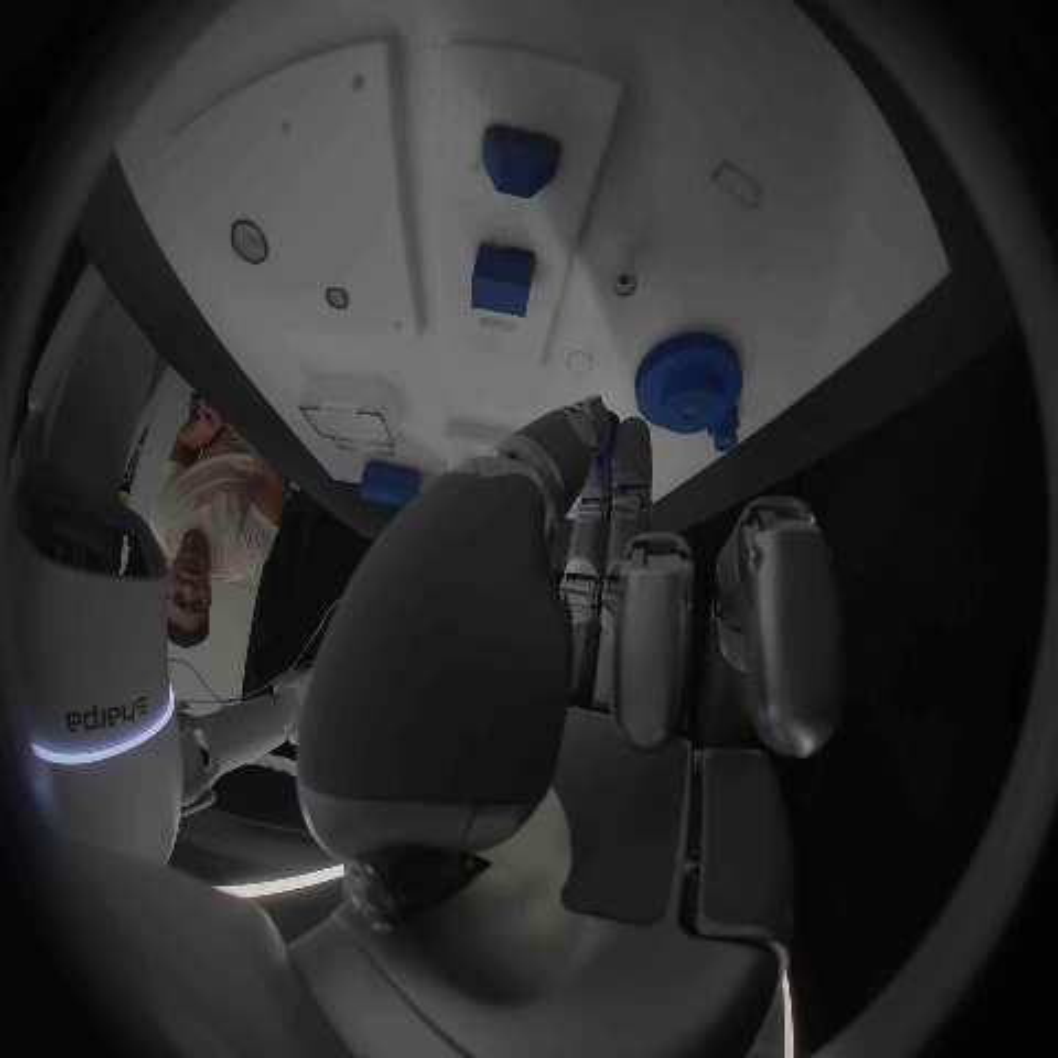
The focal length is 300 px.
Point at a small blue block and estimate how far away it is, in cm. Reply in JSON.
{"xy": [501, 281], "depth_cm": 9.1}
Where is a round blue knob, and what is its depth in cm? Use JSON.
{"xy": [688, 384], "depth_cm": 13.1}
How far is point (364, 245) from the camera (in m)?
0.089
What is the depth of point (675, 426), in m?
0.157
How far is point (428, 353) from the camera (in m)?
0.155
